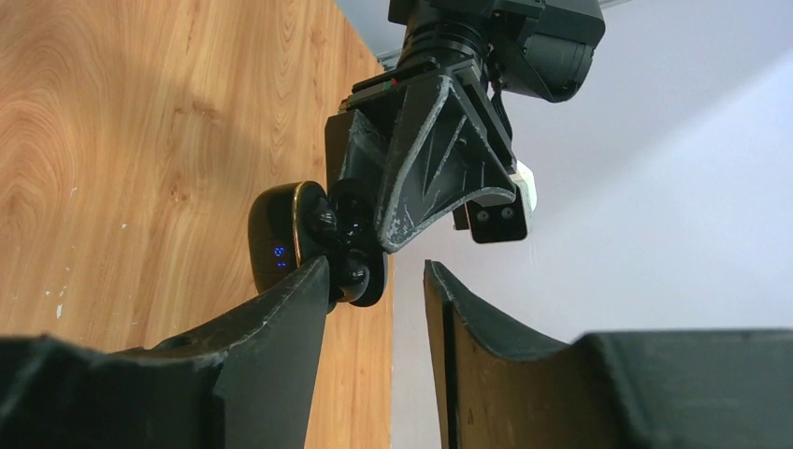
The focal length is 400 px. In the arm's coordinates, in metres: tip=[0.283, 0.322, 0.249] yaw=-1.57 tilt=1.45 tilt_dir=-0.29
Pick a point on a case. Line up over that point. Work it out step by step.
Case: at (276, 238)
Spot straight below the gripper: (354, 273)
Error right in the picture ~ -0.020 m
Error up in the picture ~ 0.011 m
Picture right, in the arm's axes = (cos(yaw), sin(yaw)) = (cos(-1.57), sin(-1.57)) = (0.001, -1.000)
Picture up, in the arm's axes = (-sin(yaw), cos(yaw)) = (1.000, 0.001)
Move = error right * picture right + error up * picture up = -0.020 * (0.001, -1.000) + 0.011 * (1.000, 0.001) = (0.011, 0.020) m
New position = tip + move = (0.283, 0.322) + (0.011, 0.020) = (0.294, 0.342) m
Length of the move = sqrt(0.011**2 + 0.020**2) = 0.023 m
Lined up before the move (within 0.02 m)? 0.023 >= 0.02, so no
